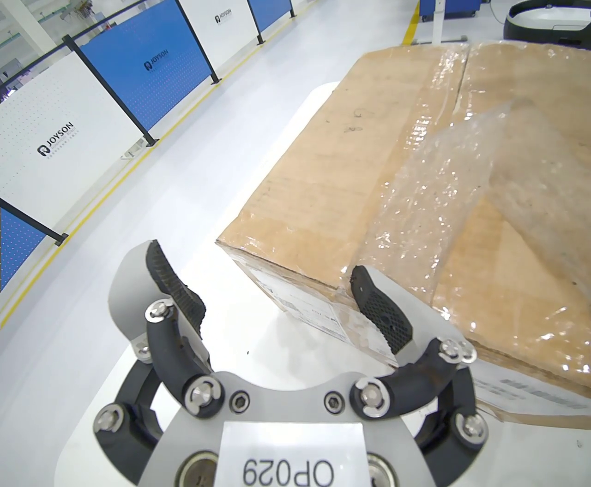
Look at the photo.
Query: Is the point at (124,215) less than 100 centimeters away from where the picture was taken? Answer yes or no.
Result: no
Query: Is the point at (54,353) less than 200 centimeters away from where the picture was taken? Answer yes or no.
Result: yes
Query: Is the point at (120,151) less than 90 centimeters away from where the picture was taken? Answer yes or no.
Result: no
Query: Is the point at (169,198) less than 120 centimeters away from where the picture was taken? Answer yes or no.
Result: no
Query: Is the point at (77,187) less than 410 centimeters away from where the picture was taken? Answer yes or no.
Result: yes
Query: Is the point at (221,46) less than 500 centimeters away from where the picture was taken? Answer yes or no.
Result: yes
